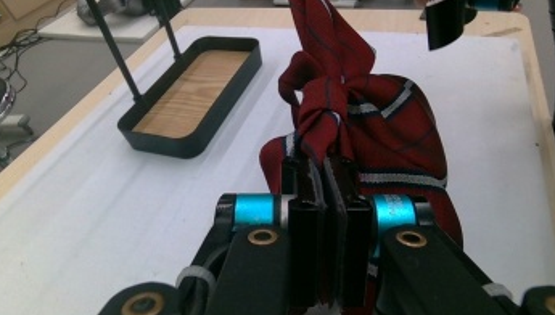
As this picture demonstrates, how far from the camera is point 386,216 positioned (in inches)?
3.22

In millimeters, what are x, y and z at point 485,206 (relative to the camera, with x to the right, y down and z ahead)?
(168, 40, 279)

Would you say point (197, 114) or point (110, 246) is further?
point (197, 114)

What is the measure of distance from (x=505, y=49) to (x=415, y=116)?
37.2 centimetres

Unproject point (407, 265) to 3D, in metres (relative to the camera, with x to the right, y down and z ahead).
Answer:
(0.024, 0.020, 0.063)

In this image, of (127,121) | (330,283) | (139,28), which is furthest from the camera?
(139,28)

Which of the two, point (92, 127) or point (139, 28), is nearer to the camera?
point (92, 127)

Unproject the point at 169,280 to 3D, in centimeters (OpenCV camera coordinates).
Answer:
(-8.5, 9.7, 27.3)

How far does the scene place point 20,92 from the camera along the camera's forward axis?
1.830m

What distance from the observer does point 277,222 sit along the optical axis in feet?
0.272

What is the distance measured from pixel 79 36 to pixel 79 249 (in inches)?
88.53

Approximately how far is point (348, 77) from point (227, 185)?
0.205 m

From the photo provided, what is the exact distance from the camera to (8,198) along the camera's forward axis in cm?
36.4

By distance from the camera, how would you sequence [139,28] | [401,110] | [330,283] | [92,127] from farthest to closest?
[139,28] > [92,127] > [401,110] > [330,283]

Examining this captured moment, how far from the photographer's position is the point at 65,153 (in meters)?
0.402

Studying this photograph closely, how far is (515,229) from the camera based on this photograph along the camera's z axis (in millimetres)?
262

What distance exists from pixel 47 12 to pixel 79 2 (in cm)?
33.6

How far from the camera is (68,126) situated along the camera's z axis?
0.469 metres

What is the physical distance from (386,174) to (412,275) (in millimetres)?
84

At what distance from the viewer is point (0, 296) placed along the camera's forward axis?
0.936 feet

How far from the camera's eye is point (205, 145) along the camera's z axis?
1.212ft

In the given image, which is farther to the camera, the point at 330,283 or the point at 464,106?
the point at 464,106

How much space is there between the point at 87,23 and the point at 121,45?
37.8 cm
